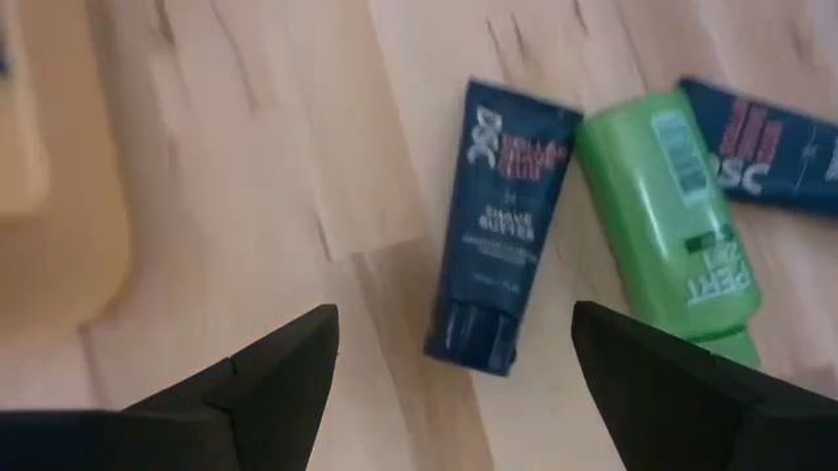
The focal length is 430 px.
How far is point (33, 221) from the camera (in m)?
0.098
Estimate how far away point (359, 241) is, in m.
0.157
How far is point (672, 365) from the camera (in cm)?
7.1
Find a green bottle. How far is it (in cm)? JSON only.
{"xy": [674, 223], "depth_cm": 13.4}
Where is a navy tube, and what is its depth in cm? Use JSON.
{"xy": [498, 223], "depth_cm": 13.9}
